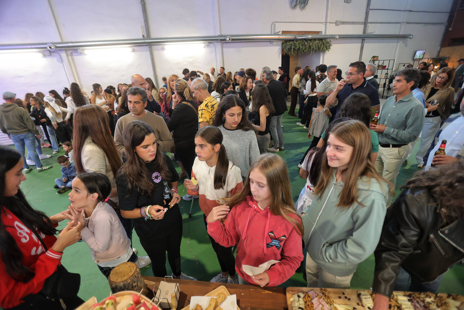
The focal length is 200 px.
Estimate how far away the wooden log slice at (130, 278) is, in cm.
108.0
